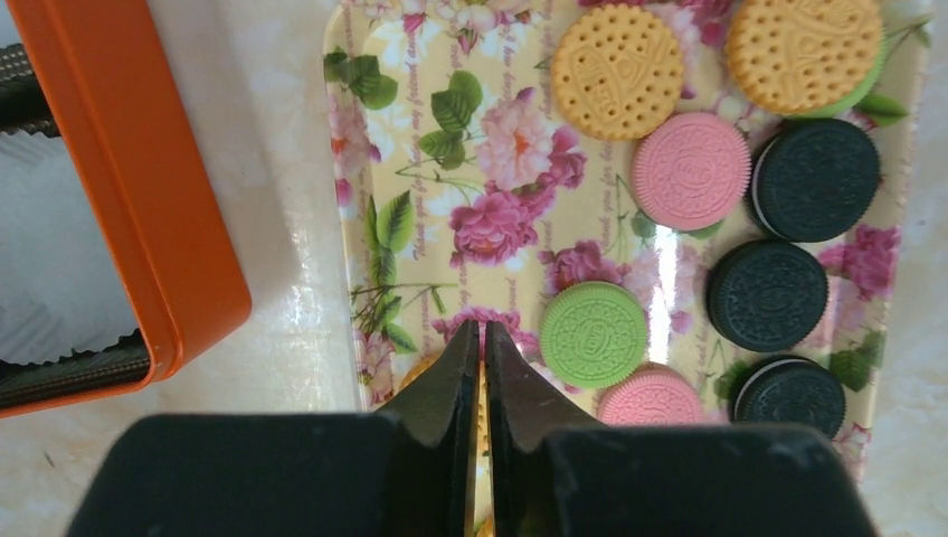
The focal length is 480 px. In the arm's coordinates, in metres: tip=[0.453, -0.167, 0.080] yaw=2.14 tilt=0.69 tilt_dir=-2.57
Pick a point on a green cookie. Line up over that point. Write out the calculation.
Green cookie: pixel (594, 335)
Spot straight below the gripper: (482, 292)
Error right in the image ≈ 0.046 m
Error up in the image ≈ -0.016 m
Image right, in the arm's axes = (cos(yaw), sin(yaw)) = (cos(2.14), sin(2.14)) = (-0.539, 0.842)
Image up, in the arm's axes = (-sin(yaw), cos(yaw)) = (-0.842, -0.539)
Move = error right × image right + error up × image up = 0.046 × (-0.539, 0.842) + (-0.016) × (-0.842, -0.539) = (-0.011, 0.047) m
Goal = tip + move = (0.453, -0.167) + (-0.011, 0.047) = (0.442, -0.120) m
Distance to move = √((-0.011)² + 0.047²) = 0.048 m
Lined up already (within 0.02 m)? 0.048 ≥ 0.02, so no
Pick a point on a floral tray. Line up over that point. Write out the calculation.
Floral tray: pixel (468, 245)
Spot straight below the gripper: (482, 292)
Error right in the image ≈ -0.006 m
Error up in the image ≈ 0.019 m
Image right, in the arm's axes = (cos(yaw), sin(yaw)) = (cos(2.14), sin(2.14)) = (-0.539, 0.842)
Image up, in the arm's axes = (-sin(yaw), cos(yaw)) = (-0.842, -0.539)
Move = error right × image right + error up × image up = -0.006 × (-0.539, 0.842) + 0.019 × (-0.842, -0.539) = (-0.013, -0.015) m
Goal = tip + move = (0.453, -0.167) + (-0.013, -0.015) = (0.440, -0.182) m
Distance to move = √((-0.013)² + (-0.015)²) = 0.01985 m
Lined up already (within 0.02 m)? 0.01985 < 0.02, so yes
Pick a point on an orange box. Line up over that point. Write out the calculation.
Orange box: pixel (89, 38)
Spot straight below the gripper: (482, 292)
Error right in the image ≈ -0.123 m
Error up in the image ≈ 0.090 m
Image right, in the arm's axes = (cos(yaw), sin(yaw)) = (cos(2.14), sin(2.14)) = (-0.539, 0.842)
Image up, in the arm's axes = (-sin(yaw), cos(yaw)) = (-0.842, -0.539)
Move = error right × image right + error up × image up = -0.123 × (-0.539, 0.842) + 0.090 × (-0.842, -0.539) = (-0.009, -0.152) m
Goal = tip + move = (0.453, -0.167) + (-0.009, -0.152) = (0.444, -0.319) m
Distance to move = √((-0.009)² + (-0.152)²) = 0.152 m
Lined up already (within 0.02 m)? 0.152 ≥ 0.02, so no
